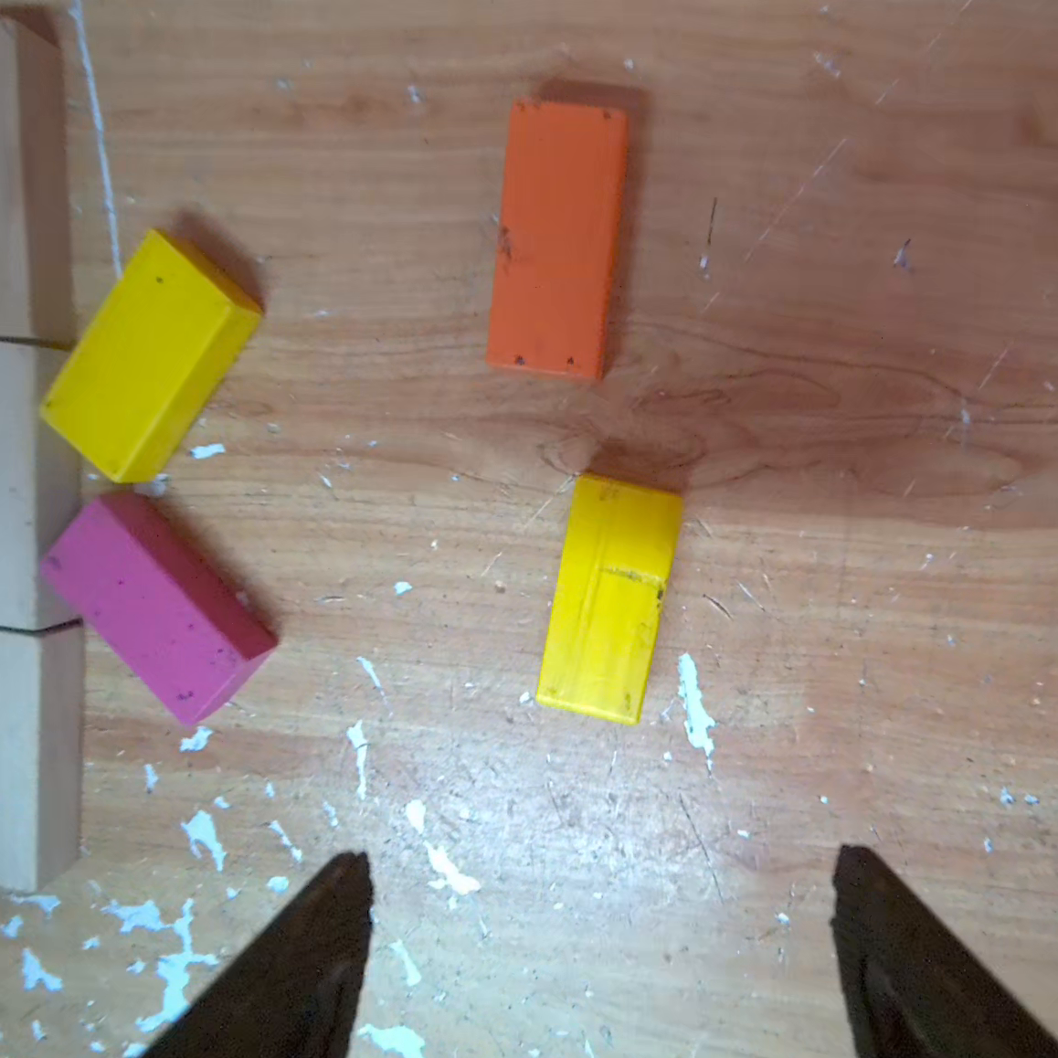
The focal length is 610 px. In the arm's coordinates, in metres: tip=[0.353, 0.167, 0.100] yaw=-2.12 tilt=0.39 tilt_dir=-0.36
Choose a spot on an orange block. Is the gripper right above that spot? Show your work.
Orange block: pixel (557, 237)
Going straight down, the gripper lands at: (629, 713)
Gap right in the image ≈ -0.018 m
Gap up in the image ≈ 0.116 m
Image right, in the arm's axes = (cos(yaw), sin(yaw)) = (cos(-2.12), sin(-2.12)) = (-0.522, -0.853)
Image up, in the arm's axes = (-sin(yaw), cos(yaw)) = (0.853, -0.522)
Move = gap right · image right + gap up · image up = -0.018 · (-0.522, -0.853) + 0.116 · (0.853, -0.522) = (0.108, -0.045) m
Goal = tip + move = (0.353, 0.167) + (0.108, -0.045) = (0.461, 0.122) m
Distance to move = √(0.108² + (-0.045)²) = 0.117 m
Lined up (within 0.02 m)? 0.117 ≥ 0.02, so no
